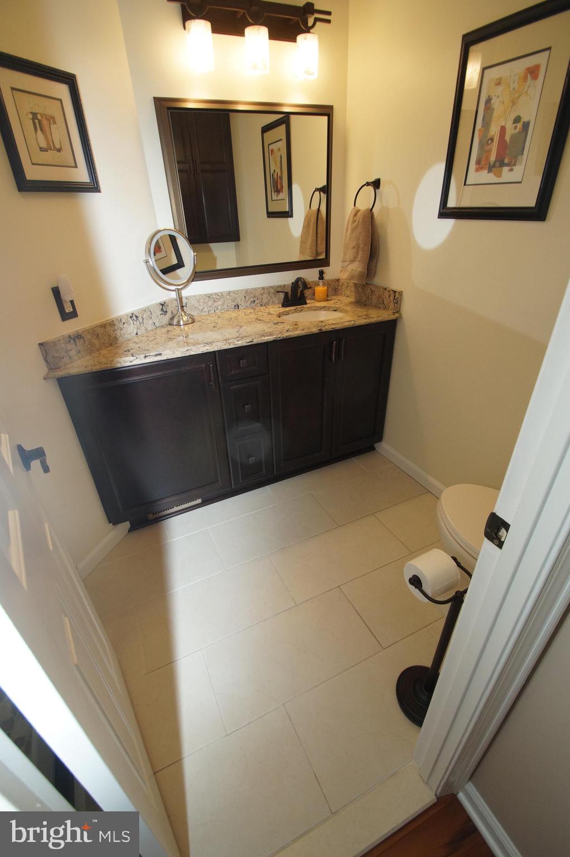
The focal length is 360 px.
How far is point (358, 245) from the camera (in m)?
1.956
